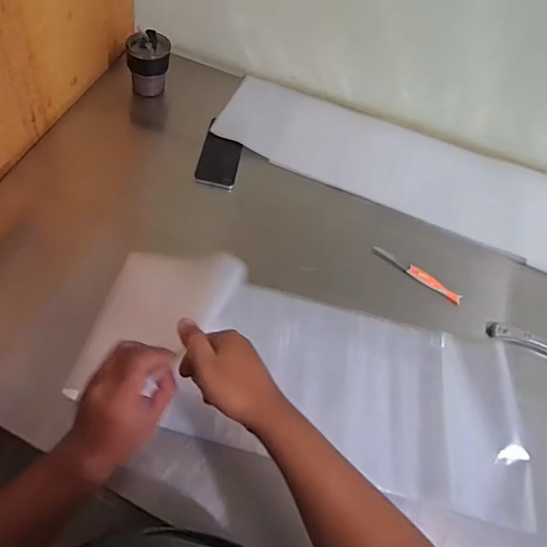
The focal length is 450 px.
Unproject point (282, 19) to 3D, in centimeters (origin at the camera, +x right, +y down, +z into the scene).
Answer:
(1.8, -51.9, 85.4)

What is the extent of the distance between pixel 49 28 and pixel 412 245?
0.71 m

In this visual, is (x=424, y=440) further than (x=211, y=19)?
No

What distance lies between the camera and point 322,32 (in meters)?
0.86

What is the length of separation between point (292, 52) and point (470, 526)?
0.82 metres

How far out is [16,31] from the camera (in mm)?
575

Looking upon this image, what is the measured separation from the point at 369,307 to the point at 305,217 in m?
0.18

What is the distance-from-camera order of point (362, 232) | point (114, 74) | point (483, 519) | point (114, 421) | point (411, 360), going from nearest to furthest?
point (114, 421) → point (483, 519) → point (411, 360) → point (362, 232) → point (114, 74)

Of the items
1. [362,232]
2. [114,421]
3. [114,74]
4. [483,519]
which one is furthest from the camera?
[114,74]

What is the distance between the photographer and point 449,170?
34.92 inches

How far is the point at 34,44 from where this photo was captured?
2.048 feet

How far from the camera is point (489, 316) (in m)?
0.79

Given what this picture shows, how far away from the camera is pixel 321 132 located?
0.89 m

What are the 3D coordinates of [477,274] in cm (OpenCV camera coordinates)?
(32.0, -1.2, 81.1)

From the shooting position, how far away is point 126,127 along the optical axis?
0.99m

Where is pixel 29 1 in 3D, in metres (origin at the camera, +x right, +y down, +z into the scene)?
(-0.368, -0.411, 0.568)

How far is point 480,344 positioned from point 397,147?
385 mm

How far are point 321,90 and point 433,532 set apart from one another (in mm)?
765

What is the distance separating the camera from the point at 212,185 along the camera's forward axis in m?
0.79

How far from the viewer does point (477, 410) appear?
70.7 cm

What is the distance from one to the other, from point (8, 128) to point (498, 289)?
33.19 inches

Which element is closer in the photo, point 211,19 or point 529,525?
point 529,525
